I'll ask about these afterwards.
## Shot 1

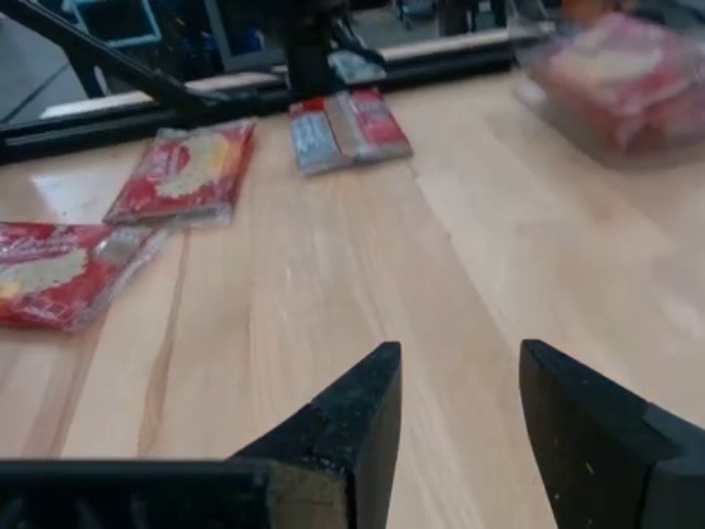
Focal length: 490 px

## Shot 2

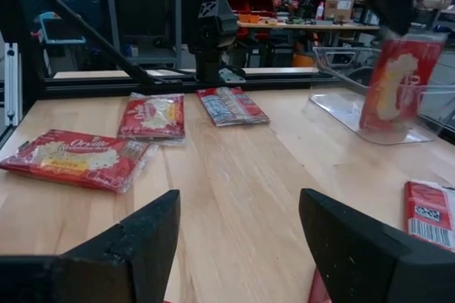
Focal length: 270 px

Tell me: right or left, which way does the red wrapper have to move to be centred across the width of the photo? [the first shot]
Left

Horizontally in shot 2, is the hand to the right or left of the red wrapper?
Right

